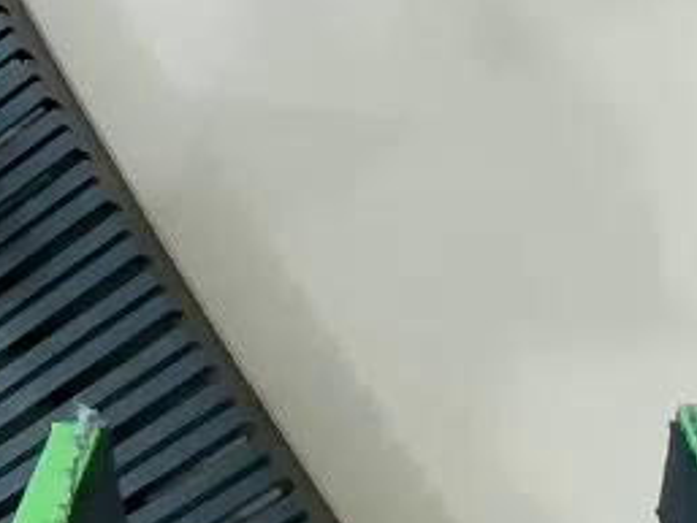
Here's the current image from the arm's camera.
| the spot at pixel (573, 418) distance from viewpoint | 23.9 centimeters |
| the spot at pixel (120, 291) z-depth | 23.7 centimeters |
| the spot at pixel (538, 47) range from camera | 24.3 centimeters |
